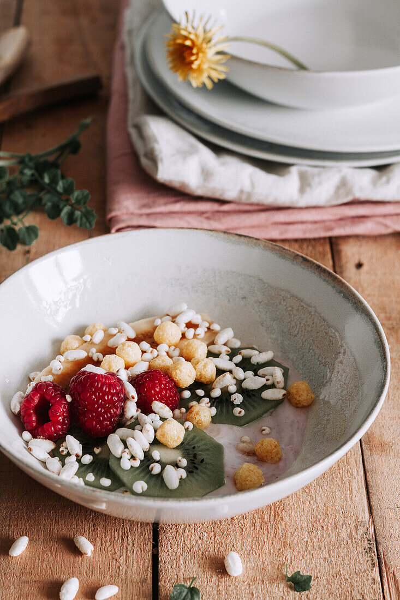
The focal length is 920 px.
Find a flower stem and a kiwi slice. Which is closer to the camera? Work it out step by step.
Flower stem: pixel (270, 48), depth ≈ 50.7 cm
Kiwi slice: pixel (195, 469), depth ≈ 36.9 cm
Compare the depths: 36.9 < 50.7
Answer: kiwi slice
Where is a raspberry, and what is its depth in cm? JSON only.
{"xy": [96, 401], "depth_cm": 37.3}
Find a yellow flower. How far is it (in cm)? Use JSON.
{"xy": [196, 53], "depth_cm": 46.0}
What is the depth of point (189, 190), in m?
0.503
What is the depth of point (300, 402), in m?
0.399
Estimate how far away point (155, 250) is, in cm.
44.5
